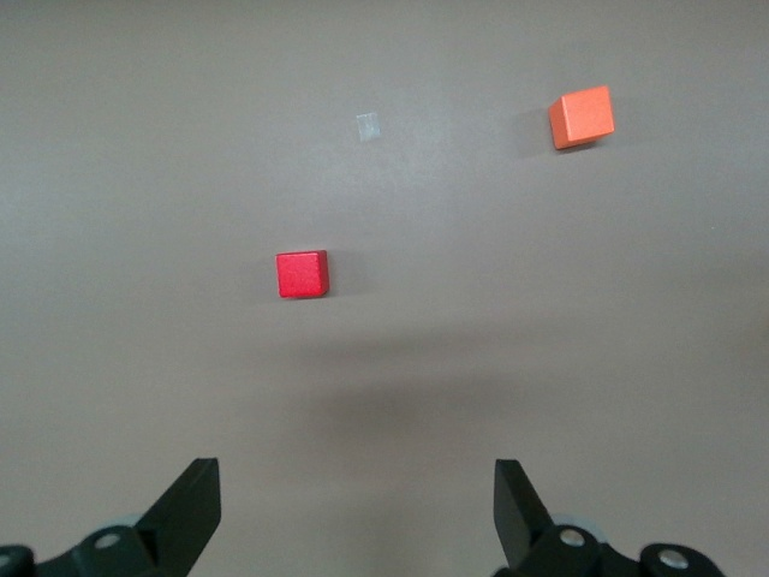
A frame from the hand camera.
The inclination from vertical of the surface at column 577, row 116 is 88°.
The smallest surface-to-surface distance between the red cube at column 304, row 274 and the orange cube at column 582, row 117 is 28cm.
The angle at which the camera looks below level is 83°.
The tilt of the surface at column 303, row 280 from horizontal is 1°.
